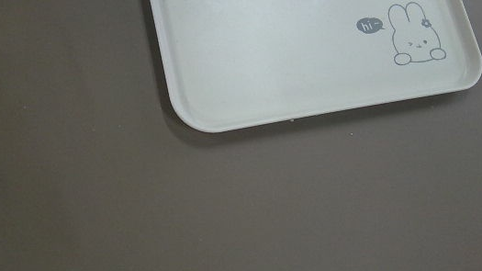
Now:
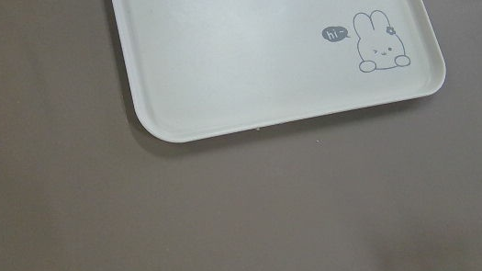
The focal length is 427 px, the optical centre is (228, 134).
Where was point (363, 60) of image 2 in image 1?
[398, 52]
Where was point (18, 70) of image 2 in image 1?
[54, 56]
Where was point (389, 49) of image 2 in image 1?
[424, 41]
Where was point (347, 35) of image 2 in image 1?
[382, 27]
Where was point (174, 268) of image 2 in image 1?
[208, 258]
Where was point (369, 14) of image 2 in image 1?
[404, 6]
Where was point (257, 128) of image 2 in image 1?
[291, 119]
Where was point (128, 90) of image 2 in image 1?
[163, 78]
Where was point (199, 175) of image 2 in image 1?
[233, 165]
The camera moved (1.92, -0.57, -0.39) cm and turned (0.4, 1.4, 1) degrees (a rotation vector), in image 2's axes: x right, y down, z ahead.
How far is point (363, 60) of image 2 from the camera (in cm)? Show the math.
In image 1: (398, 52)
Lens distortion: small
Without the rotation = (398, 52) rotated by (-0.4, -1.4, -1) degrees = (384, 53)
Shift in x = 384 − 363 = 21 px
Pixels from centre = 384 − 228 = 156 px
Depth = (focal length × move right − pixels from centre × move ahead) ÷ shift = (427 × 1.92 − 156 × (-0.39)) ÷ 21 = (819.84 − (-60.84)) ÷ 21 = 880.68 ÷ 21 = 41.9 cm
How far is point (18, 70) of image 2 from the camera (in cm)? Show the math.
In image 1: (54, 56)
Lens distortion: small
Without the rotation = (54, 56) rotated by (-0.4, -1.4, -1) degrees = (41, 61)
Shift in x = 41 − 18 = 23 px
Pixels from centre = 41 − 228 = -187 px
Depth = (focal length × move right − pixels from centre × move ahead) ÷ shift = (427 × 1.92 − (-187) × (-0.39)) ÷ 23 = (819.84 − 72.93) ÷ 23 = 746.91 ÷ 23 = 32.5 cm
